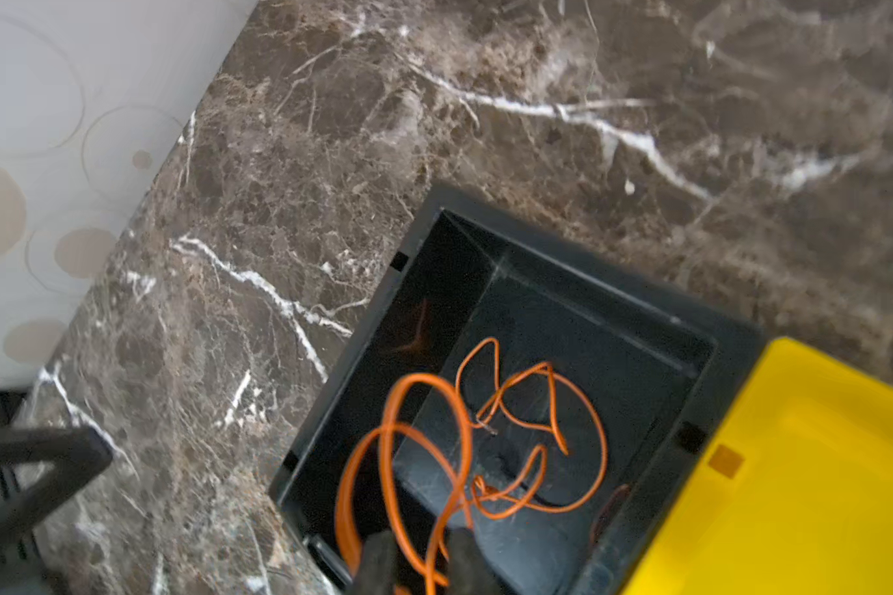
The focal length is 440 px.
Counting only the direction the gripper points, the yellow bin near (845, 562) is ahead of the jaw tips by 0.038 m.
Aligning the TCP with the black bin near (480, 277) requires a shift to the right.
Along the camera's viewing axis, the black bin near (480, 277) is 0.228 m out.
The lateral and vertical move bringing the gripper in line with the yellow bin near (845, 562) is 0.154 m to the right and 0.060 m down.
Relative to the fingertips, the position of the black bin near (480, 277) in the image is higher.
